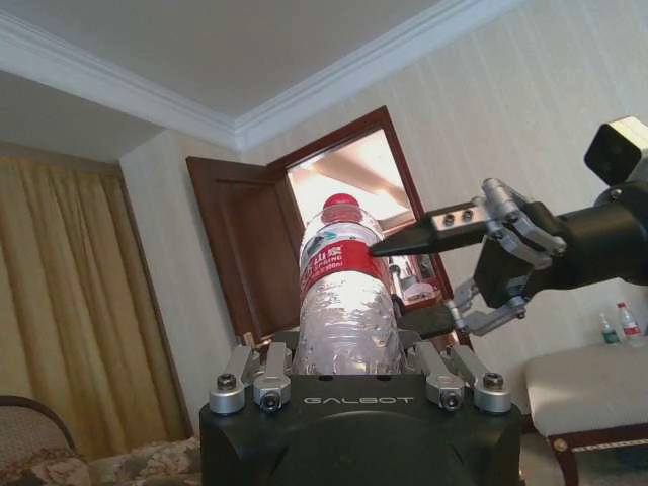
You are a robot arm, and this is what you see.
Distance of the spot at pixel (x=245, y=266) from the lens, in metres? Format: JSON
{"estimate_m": 2.205}
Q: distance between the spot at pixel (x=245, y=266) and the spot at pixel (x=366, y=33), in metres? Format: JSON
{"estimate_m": 1.515}
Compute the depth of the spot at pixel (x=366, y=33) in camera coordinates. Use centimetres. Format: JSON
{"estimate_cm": 231.1}
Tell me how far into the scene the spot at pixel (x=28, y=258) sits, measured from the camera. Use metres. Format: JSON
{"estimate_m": 2.139}
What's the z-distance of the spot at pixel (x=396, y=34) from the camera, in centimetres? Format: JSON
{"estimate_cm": 236.8}
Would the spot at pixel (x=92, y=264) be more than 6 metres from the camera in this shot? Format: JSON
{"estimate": false}
